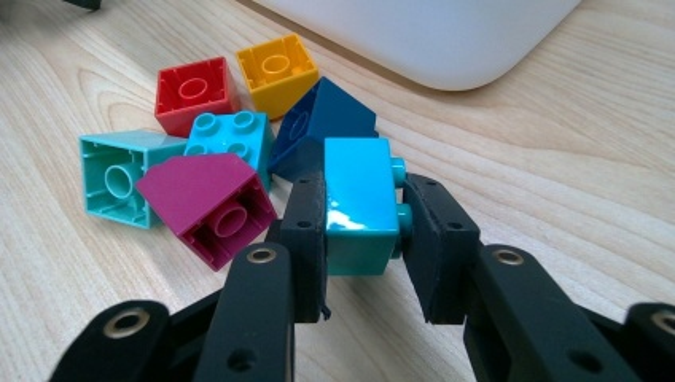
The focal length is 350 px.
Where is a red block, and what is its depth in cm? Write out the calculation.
Position in the image: (195, 85)
Edges: (156, 106), (234, 90)
Span in pixels = sqrt((234 - 156)**2 + (106 - 90)**2) = 80 px
Physical span ~ 3.4 cm
Distance from the camera = focal length * physical span / span in pixels = 350 * 3.4 / 80 = 14.9 cm
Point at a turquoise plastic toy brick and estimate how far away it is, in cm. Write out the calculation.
Position in the image: (238, 134)
Edges: (191, 129), (267, 152)
Span in pixels = sqrt((267 - 191)**2 + (152 - 129)**2) = 79 px
Physical span ~ 3.3 cm
Distance from the camera = focal length * physical span / span in pixels = 350 * 3.3 / 79 = 14.6 cm
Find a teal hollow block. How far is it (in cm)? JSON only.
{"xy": [368, 220], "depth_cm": 8.9}
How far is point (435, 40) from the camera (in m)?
0.136
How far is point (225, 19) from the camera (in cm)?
22.2
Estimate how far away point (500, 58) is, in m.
0.142
